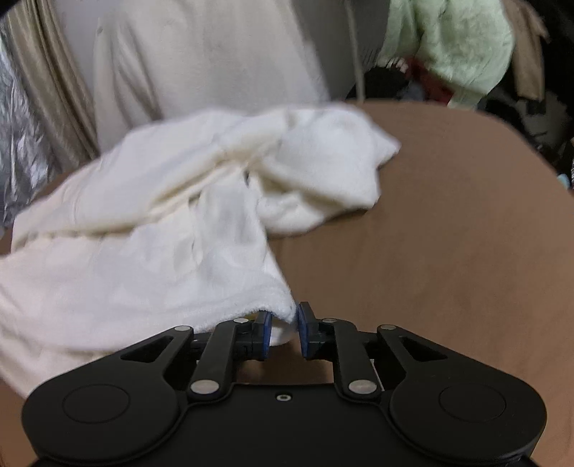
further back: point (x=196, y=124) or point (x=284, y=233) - point (x=196, y=124)
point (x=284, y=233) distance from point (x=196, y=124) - 26.3 cm
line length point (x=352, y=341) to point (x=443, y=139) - 38.6 cm
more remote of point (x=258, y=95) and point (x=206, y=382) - point (x=258, y=95)
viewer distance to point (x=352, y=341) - 8.1 cm
